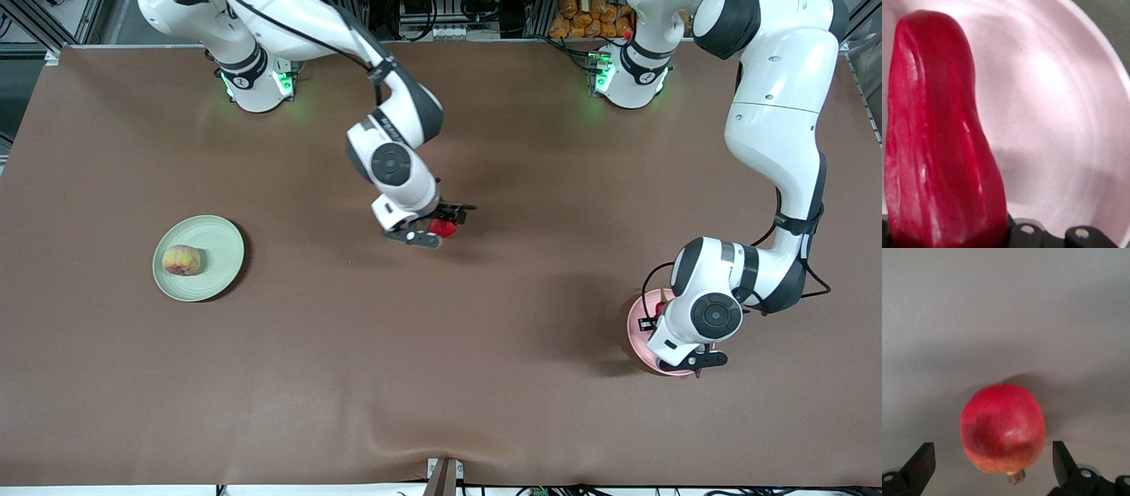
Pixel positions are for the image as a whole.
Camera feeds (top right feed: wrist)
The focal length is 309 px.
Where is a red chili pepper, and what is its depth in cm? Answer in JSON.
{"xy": [935, 143], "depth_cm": 10.3}
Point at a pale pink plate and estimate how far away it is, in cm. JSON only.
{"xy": [1074, 104], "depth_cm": 14.8}
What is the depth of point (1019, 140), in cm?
16.2
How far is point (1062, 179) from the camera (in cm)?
16.0
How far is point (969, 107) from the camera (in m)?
0.11
